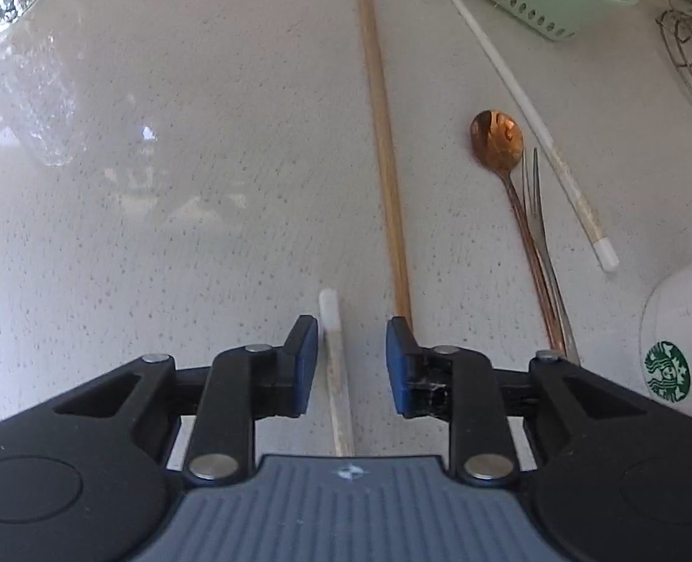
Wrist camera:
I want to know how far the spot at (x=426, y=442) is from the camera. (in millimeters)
About 182 mm.
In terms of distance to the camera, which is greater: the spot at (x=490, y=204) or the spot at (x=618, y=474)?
The spot at (x=490, y=204).
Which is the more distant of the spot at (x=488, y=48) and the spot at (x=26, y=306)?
The spot at (x=488, y=48).
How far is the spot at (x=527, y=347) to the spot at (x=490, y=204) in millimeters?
About 71 mm.
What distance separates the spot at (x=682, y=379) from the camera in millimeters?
About 177 mm.
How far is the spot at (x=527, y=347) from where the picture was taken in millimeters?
About 200 mm.
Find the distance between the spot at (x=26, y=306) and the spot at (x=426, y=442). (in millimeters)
About 179 mm.
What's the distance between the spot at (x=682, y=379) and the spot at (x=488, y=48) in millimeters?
About 213 mm.
